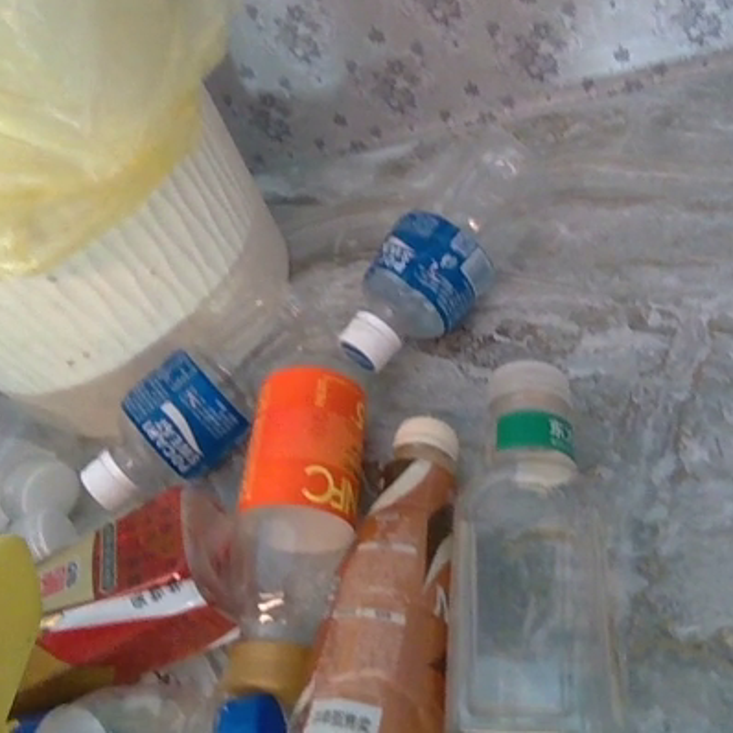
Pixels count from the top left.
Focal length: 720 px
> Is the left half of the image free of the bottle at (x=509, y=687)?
Yes
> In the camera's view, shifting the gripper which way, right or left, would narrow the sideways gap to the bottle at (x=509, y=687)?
Right
